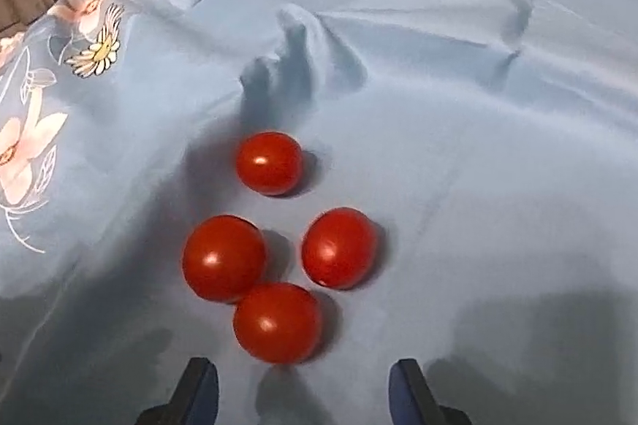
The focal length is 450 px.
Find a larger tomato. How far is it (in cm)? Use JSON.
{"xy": [224, 257], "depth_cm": 15.2}
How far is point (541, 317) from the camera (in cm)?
14.4
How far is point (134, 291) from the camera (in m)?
0.158
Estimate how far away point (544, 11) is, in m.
0.232
